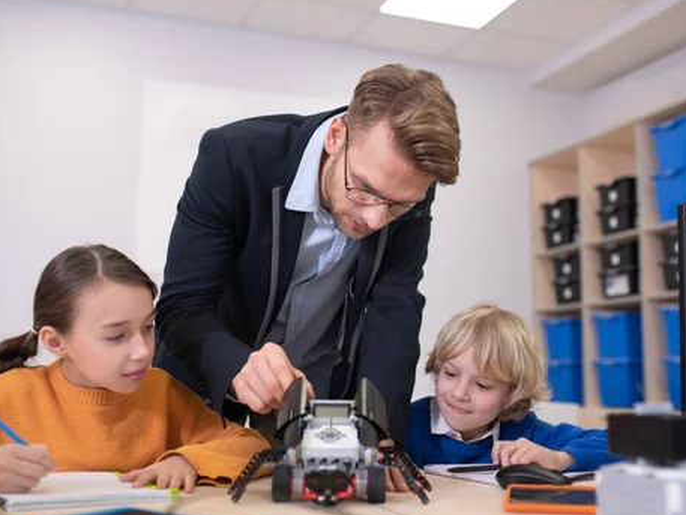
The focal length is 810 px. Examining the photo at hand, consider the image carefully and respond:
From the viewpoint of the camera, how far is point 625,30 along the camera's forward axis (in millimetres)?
3976

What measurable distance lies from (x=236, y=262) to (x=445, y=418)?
57 centimetres

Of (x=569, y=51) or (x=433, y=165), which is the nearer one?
(x=433, y=165)

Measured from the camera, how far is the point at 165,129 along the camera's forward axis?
414 cm

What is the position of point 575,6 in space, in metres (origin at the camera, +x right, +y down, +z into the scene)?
(1.13, -1.22, 3.90)

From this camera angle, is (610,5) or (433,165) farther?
(610,5)

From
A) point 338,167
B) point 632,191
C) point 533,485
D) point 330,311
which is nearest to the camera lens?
point 533,485

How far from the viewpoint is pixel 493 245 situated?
463 cm

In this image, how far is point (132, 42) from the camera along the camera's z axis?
4.12 metres

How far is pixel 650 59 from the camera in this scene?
4353 mm

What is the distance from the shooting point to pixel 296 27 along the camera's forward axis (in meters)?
4.25

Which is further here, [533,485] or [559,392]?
[559,392]

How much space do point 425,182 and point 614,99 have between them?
3780mm

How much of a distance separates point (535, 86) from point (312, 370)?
3602 mm

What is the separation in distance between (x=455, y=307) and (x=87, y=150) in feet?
6.85

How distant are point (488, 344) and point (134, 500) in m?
0.96

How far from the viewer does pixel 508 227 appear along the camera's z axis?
4.68 meters

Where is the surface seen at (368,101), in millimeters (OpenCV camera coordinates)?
(40, -245, 1275)

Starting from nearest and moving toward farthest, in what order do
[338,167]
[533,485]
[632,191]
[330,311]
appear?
1. [533,485]
2. [338,167]
3. [330,311]
4. [632,191]

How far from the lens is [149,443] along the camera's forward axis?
1.38 metres

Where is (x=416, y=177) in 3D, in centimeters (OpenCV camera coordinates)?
(11, -12, 126)

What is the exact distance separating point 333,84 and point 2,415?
11.1 ft

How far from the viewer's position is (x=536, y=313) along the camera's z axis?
4524mm
